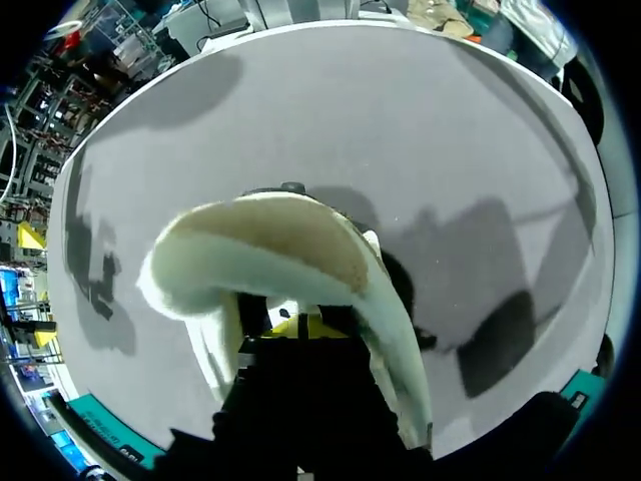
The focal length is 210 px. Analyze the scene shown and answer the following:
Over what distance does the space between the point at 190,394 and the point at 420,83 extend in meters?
0.388

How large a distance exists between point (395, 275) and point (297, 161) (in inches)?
4.27

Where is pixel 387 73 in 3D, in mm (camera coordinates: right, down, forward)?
(73, -166, 154)

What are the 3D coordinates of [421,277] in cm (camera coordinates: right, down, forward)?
(7.6, 2.6, 13.5)

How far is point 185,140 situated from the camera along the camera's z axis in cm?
17.0

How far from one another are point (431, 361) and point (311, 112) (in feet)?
0.735

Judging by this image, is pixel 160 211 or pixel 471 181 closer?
pixel 471 181

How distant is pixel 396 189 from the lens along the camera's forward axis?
0.143m

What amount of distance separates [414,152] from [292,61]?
0.529ft

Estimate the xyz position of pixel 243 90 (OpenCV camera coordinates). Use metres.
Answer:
(-0.071, -0.152, 0.169)

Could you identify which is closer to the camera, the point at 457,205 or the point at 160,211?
the point at 457,205

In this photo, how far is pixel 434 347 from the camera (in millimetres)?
128

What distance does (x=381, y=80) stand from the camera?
0.154 m

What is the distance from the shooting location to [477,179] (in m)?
0.135

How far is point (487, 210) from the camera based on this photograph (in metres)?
0.132

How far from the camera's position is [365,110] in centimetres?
15.2

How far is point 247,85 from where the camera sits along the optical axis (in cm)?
16.9

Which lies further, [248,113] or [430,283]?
[248,113]

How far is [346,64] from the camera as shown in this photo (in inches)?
6.30

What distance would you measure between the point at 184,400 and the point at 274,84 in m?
0.337

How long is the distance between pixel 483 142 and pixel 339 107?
142 mm
